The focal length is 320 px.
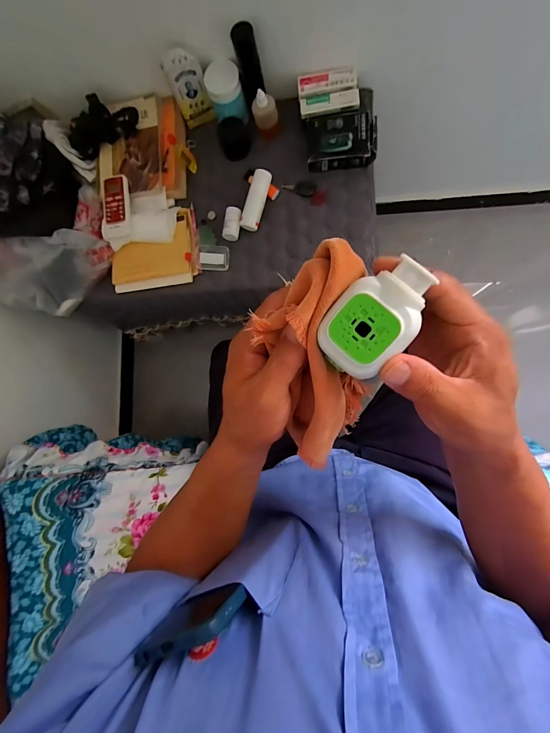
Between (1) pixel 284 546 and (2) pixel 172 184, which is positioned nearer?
(1) pixel 284 546

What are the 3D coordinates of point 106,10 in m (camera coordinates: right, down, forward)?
(-0.371, -0.784, 0.715)

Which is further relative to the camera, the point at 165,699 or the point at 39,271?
the point at 39,271

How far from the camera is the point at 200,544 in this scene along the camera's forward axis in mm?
312

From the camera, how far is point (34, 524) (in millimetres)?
644

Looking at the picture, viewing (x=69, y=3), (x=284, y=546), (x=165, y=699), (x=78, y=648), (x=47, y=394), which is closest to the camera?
(x=165, y=699)

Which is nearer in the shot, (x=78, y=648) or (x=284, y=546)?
(x=78, y=648)

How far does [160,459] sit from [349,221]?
657mm

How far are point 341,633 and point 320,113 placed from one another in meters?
0.818

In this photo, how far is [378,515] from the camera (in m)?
0.333

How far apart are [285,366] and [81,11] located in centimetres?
98.4

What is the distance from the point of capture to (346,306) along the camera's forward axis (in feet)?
0.658

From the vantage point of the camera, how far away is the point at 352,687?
179mm

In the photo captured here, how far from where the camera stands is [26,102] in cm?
69.9

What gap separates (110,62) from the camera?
2.544ft

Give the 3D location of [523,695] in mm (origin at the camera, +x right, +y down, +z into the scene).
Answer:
(135, 179, 177)

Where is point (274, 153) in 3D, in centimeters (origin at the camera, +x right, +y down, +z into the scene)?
(0.0, -46.4, 70.7)

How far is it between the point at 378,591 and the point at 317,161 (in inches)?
27.99

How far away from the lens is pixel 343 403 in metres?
0.248

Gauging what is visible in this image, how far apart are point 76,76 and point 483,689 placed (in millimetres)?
1165

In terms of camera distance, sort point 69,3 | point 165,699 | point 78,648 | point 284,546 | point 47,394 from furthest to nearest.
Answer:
1. point 47,394
2. point 69,3
3. point 284,546
4. point 78,648
5. point 165,699

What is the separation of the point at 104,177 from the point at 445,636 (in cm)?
90.3

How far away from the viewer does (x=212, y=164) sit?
0.731 meters
